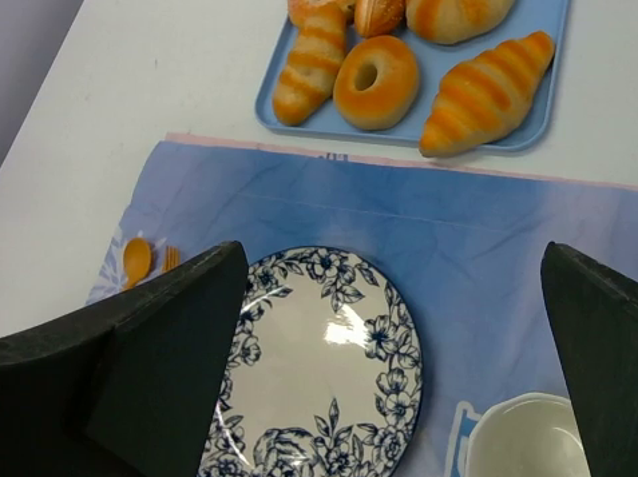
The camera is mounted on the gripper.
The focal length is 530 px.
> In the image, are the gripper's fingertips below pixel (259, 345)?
No.
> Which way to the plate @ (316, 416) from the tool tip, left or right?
Confirmed: left.
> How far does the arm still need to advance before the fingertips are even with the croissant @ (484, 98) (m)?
Still 0.25 meters.
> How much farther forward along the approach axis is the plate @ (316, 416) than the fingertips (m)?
0.05 meters along the approach axis.
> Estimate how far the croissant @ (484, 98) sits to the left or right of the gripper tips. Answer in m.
Around 0.08 meters right.
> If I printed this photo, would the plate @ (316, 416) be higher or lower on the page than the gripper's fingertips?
In the photo, the plate @ (316, 416) appears lower than the gripper's fingertips.
